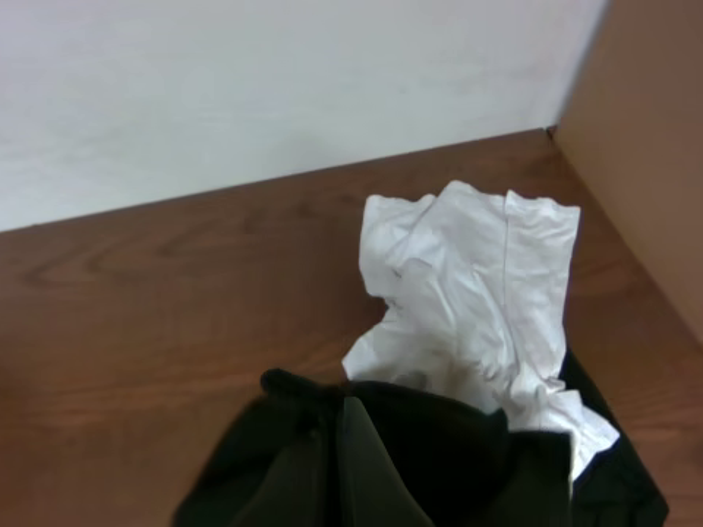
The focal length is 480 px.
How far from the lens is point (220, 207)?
0.770 m

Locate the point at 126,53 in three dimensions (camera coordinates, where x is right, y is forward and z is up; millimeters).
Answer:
(-278, 572, 260)

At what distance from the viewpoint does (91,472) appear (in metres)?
0.543

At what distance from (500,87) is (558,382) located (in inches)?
18.35

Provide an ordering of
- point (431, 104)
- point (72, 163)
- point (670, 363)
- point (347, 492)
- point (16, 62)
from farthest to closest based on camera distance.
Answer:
point (431, 104) → point (72, 163) → point (670, 363) → point (16, 62) → point (347, 492)

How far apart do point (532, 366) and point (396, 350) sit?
0.164 meters

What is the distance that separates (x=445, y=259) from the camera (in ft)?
2.170

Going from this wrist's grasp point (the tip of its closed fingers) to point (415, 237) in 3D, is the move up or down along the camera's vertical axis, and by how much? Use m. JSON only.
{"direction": "up", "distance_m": 0.071}

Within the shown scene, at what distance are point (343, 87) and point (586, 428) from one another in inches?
21.43

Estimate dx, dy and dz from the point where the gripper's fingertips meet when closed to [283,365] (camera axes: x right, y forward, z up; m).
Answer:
(-0.085, 0.521, -0.098)

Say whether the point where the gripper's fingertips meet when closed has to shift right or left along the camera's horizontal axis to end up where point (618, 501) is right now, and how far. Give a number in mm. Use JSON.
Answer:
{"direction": "right", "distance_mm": 289}

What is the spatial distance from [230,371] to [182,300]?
0.443 ft

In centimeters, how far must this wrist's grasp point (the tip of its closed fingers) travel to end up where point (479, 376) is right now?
49.8

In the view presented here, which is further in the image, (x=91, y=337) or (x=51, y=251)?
(x=51, y=251)

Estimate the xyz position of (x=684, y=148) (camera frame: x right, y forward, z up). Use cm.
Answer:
(41.3, 59.9, 14.3)

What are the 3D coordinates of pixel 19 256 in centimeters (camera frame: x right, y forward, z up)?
(-51.8, 71.8, 1.0)

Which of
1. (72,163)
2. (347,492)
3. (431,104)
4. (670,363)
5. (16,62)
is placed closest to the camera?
(347,492)

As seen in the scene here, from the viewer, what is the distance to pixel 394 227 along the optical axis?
28.15 inches

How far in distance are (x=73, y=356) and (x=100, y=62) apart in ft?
1.260

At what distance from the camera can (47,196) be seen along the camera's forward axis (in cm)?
71.5

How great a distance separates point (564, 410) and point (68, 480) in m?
0.580

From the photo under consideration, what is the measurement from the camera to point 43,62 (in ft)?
1.820

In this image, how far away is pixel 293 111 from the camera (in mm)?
706

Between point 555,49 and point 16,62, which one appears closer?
point 16,62

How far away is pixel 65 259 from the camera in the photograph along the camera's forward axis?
2.341 ft

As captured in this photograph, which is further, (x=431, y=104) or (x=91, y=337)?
(x=431, y=104)

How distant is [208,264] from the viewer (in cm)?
70.8
